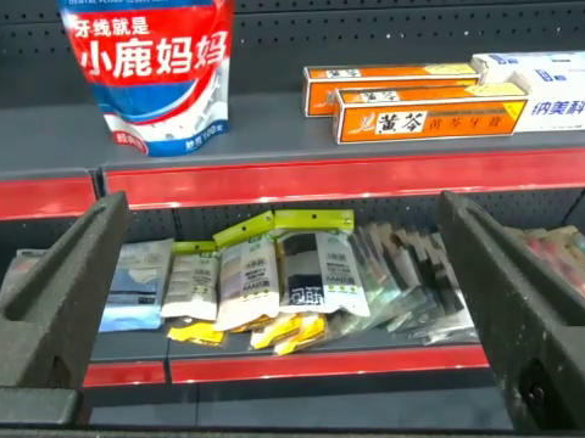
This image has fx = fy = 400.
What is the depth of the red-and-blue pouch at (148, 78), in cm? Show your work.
Actual size ≈ 13.0 cm
Endpoints: (85, 78), (228, 78)
Size in pixels = 228 − 85 = 143 px
Distance from the camera = focal length × actual size / size in pixels = 400 × 13.0 / 143 = 36.4 cm
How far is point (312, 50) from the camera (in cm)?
59.8
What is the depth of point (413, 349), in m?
0.753
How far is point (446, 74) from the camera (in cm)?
43.4
